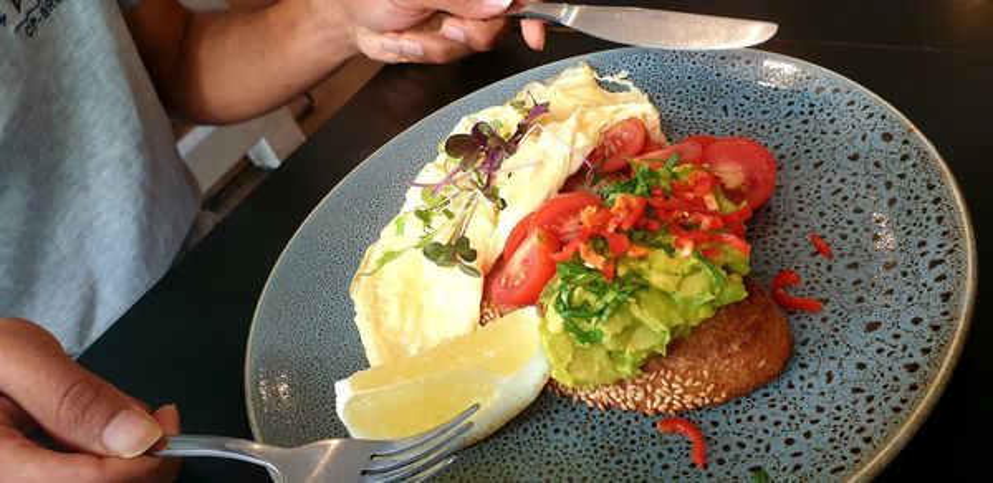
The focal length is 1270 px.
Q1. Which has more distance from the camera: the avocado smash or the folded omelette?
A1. the folded omelette

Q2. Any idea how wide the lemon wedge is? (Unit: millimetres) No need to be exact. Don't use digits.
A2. thirty-six millimetres

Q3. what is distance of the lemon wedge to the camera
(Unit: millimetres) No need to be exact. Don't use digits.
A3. four hundred forty-nine millimetres

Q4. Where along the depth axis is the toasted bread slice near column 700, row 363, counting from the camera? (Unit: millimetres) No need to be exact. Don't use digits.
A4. four hundred forty-two millimetres

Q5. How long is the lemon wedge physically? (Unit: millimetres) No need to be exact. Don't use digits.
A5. seventy-six millimetres

